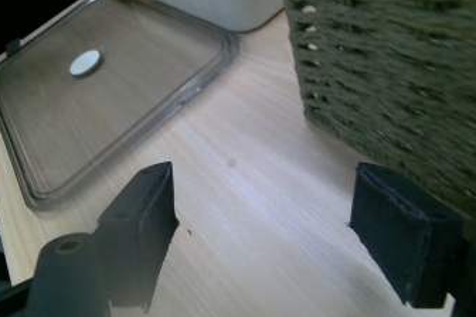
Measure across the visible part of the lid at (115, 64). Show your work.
Physical size ≈ 20.3 cm
Endpoints: (9, 149), (181, 13)
Apparent size = √((181 - 9)² + (149 - 13)²) = 219 px
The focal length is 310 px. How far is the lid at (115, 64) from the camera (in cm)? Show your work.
Depth = focal length · physical size / apparent size = 310 · 20.3 / 219 = 28.7 cm
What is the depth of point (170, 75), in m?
0.259
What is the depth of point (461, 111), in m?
0.102
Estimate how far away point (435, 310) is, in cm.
10.4
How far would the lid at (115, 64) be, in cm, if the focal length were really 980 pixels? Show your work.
Depth = focal length · physical size / apparent size = 980 · 20.3 / 219 = 90.8 cm
